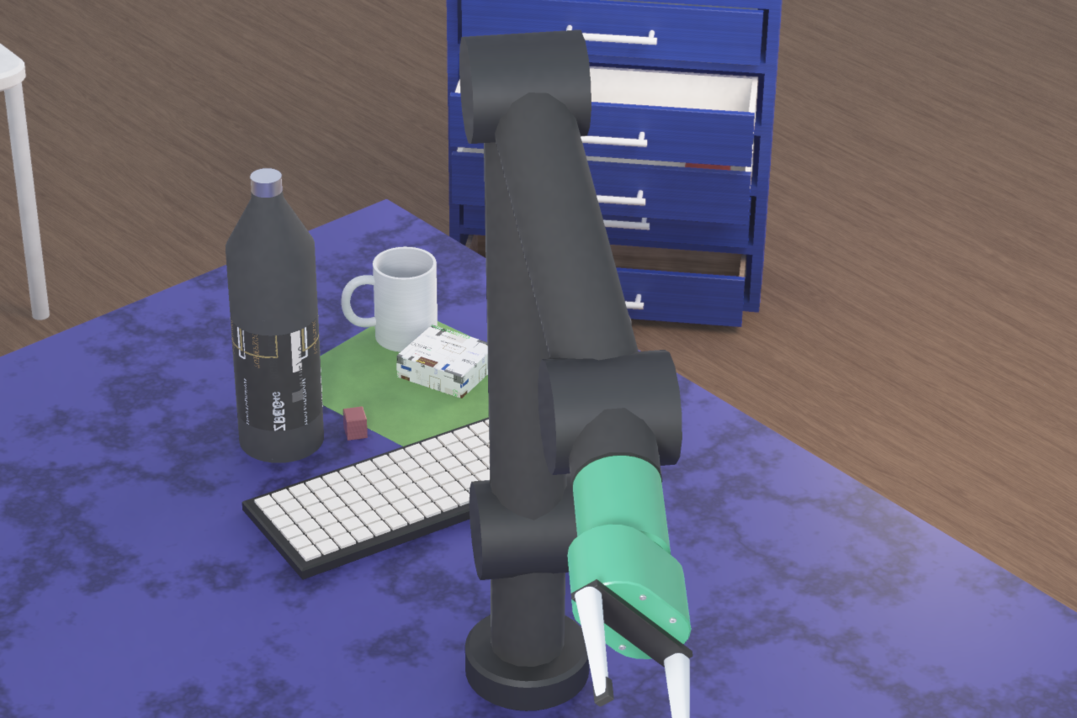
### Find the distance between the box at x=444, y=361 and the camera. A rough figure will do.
2.6 m

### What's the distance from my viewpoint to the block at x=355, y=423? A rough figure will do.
2.5 m

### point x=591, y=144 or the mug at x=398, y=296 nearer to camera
The mug at x=398, y=296

